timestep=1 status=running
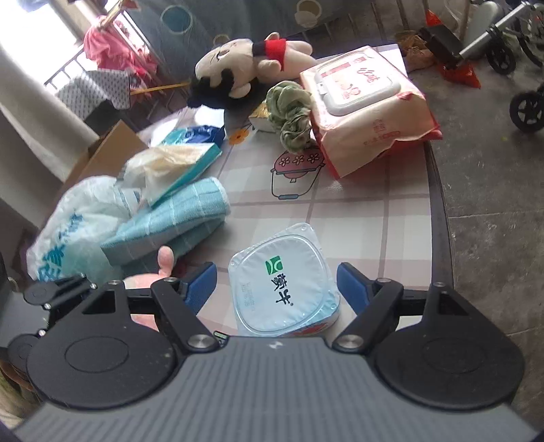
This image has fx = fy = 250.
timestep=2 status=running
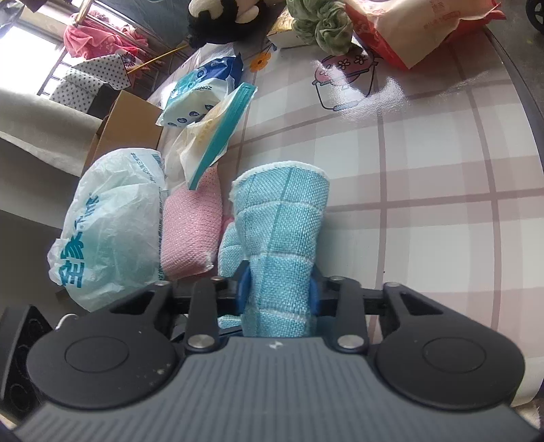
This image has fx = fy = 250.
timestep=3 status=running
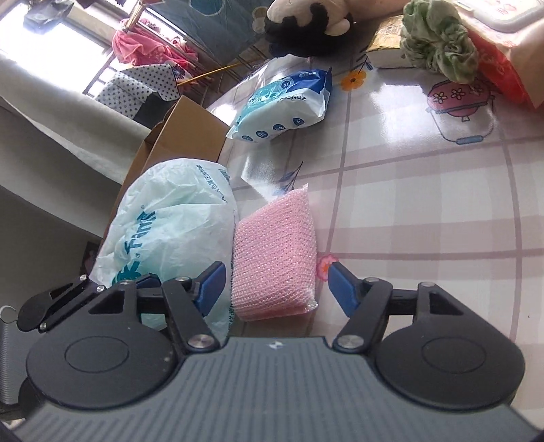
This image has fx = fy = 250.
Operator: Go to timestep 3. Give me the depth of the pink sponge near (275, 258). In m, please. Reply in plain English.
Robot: Measured from the camera, the pink sponge near (275, 258) is 0.194 metres away.
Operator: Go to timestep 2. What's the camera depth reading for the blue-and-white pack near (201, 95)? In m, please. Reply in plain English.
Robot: The range from the camera to the blue-and-white pack near (201, 95) is 0.275 metres.
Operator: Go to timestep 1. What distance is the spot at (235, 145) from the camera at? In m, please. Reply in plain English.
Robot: Relative to the camera, the spot at (235, 145) sits at a depth of 0.373 metres.
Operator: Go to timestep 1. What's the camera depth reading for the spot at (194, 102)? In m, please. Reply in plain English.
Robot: In camera coordinates, the spot at (194, 102) has a depth of 0.402 metres.
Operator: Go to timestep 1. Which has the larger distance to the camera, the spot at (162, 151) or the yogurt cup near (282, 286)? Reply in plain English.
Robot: In terms of distance to the camera, between the spot at (162, 151) and the yogurt cup near (282, 286) the larger belongs to the spot at (162, 151).
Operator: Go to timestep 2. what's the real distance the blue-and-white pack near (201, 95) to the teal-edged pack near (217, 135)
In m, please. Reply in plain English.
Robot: The distance separating the blue-and-white pack near (201, 95) and the teal-edged pack near (217, 135) is roughly 0.091 metres.
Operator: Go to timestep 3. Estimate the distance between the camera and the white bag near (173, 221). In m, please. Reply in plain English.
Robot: From the lens, the white bag near (173, 221) is about 0.219 metres away.
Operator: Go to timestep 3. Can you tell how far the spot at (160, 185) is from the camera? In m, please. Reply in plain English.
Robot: The estimated depth of the spot at (160, 185) from the camera is 0.259 metres.
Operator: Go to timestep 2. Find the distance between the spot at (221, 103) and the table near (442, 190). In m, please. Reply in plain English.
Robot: Measured in 3D, the distance from the spot at (221, 103) to the table near (442, 190) is 0.211 metres.
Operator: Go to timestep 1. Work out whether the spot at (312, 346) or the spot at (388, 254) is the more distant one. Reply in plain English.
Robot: Between the spot at (312, 346) and the spot at (388, 254), the greater distance from the camera belongs to the spot at (388, 254).
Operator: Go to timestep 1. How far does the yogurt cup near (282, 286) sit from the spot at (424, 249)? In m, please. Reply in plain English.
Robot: The distance of the spot at (424, 249) from the yogurt cup near (282, 286) is about 0.121 metres.
